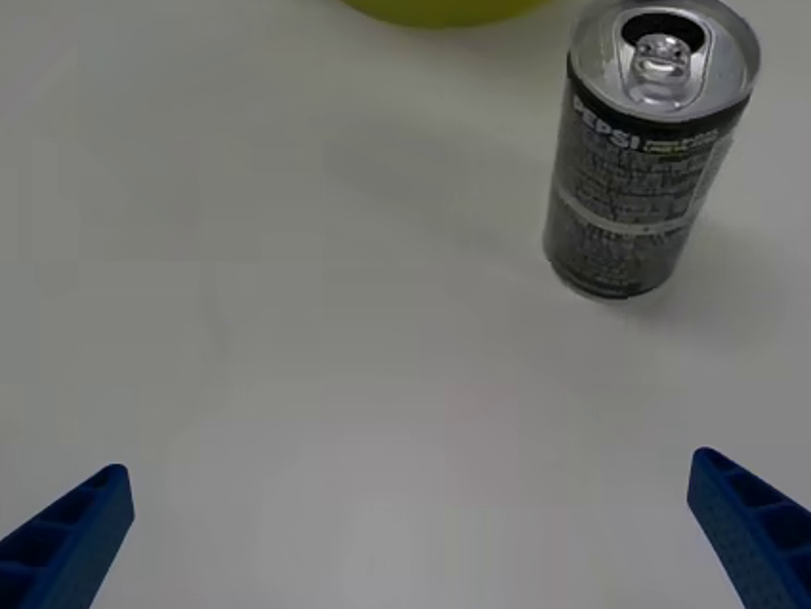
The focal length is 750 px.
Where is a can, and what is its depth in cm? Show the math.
Position in the image: (645, 157)
Edges: (559, 133), (725, 155)
Size in the image = √((725 - 559)² + (155 - 133)²) = 167 px
Physical size ≈ 4.9 cm
Depth = focal length × physical size / size in the image = 750 × 4.9 / 167 = 22.0 cm
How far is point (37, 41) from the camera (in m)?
0.385
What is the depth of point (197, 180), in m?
0.324
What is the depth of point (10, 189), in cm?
32.6
